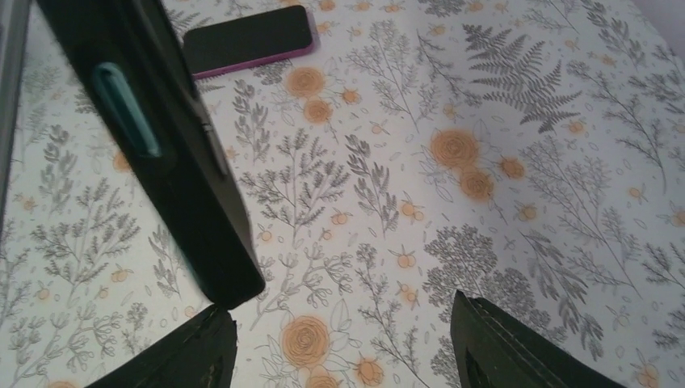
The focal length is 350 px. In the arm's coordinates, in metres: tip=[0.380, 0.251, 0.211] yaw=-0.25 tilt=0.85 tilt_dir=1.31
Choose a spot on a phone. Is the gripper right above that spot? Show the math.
Phone: pixel (253, 40)
Going straight down, the gripper lands at: (351, 337)
Offset right in the image ≈ -0.110 m
Offset up in the image ≈ 0.308 m
Image right, in the arm's axes = (cos(yaw), sin(yaw)) = (cos(-0.25), sin(-0.25)) = (0.969, -0.247)
Image up, in the arm's axes = (-sin(yaw), cos(yaw)) = (0.247, 0.969)
Move = offset right * image right + offset up * image up = -0.110 * (0.969, -0.247) + 0.308 * (0.247, 0.969) = (-0.031, 0.326) m
Goal = tip + move = (0.380, 0.251) + (-0.031, 0.326) = (0.349, 0.577) m
Distance to move = sqrt((-0.031)^2 + 0.326^2) = 0.327 m
Lined up (within 0.02 m)? 0.327 >= 0.02, so no
